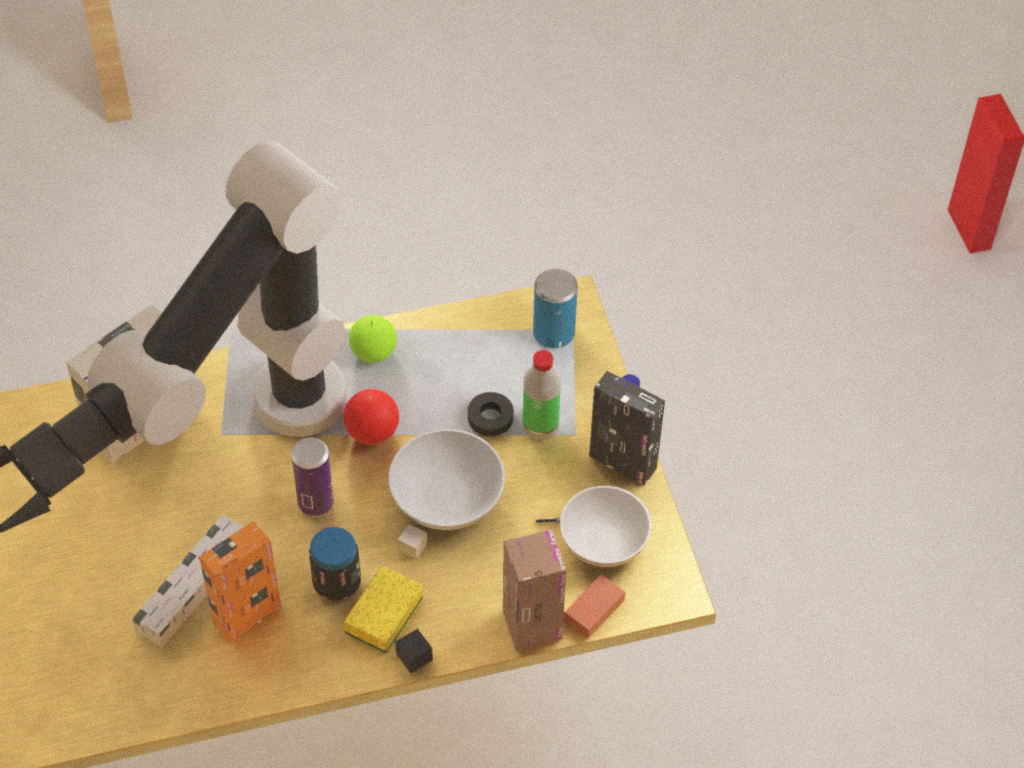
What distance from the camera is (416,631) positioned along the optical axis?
2865 millimetres

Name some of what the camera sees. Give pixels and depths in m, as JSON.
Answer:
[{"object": "box", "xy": [240, 581], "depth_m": 2.800}]

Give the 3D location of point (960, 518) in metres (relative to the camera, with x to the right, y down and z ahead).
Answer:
(0.813, 0.244, 3.750)

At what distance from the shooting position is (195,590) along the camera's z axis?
2.898m

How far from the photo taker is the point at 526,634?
9.384 ft

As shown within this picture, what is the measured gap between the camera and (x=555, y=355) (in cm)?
319.5

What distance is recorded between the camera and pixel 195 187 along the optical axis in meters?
4.200

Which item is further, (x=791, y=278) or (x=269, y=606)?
(x=791, y=278)

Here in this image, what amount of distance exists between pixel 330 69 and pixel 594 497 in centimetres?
170.3

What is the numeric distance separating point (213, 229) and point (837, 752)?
5.297 ft

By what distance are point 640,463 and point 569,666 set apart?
66.6 cm

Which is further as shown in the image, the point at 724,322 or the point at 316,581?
the point at 724,322

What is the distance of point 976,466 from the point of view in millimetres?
3817

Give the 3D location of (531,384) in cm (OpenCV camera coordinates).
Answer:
(2.8, 0.1, 300.5)

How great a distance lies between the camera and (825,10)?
14.836 ft

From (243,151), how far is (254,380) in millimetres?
1243

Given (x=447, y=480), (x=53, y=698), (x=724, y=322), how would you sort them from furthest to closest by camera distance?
(x=724, y=322) → (x=447, y=480) → (x=53, y=698)

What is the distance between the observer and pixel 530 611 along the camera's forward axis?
2812mm
